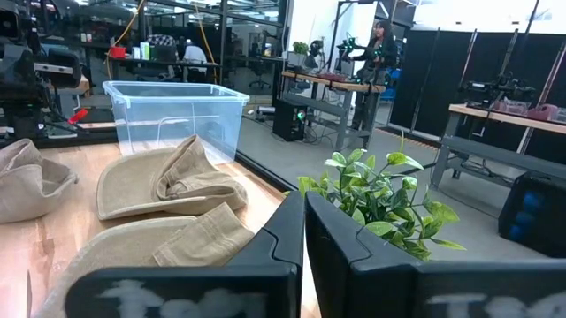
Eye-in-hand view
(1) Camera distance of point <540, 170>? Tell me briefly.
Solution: The distance from the camera to point <540, 170> is 2095 millimeters.
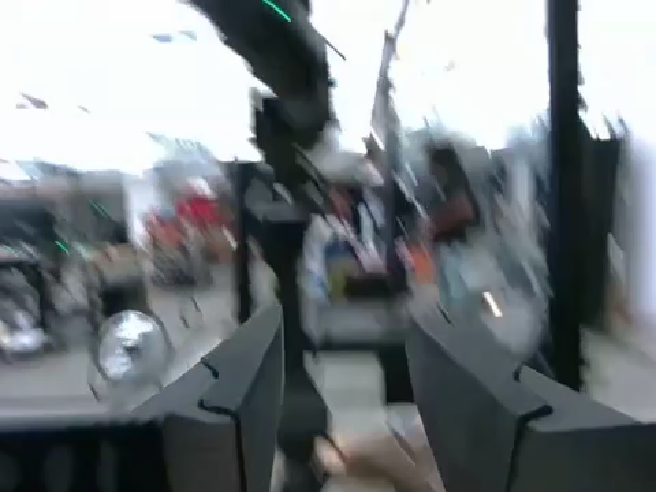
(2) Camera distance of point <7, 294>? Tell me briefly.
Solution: The distance from the camera to point <7, 294> is 3604 millimeters.
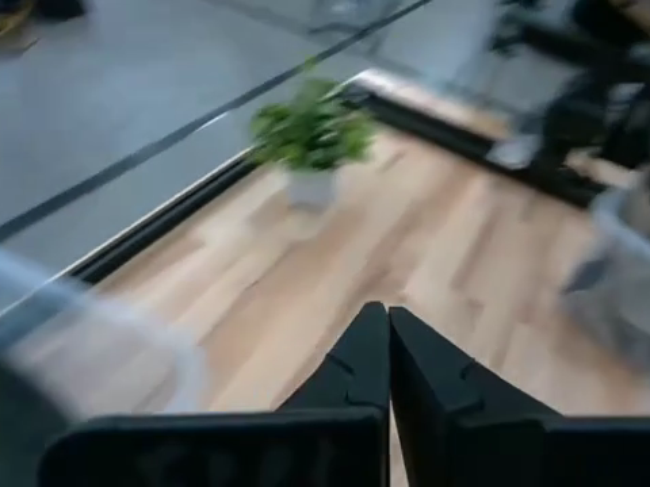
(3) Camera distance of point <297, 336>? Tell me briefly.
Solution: The distance from the camera to point <297, 336> is 460 millimeters.
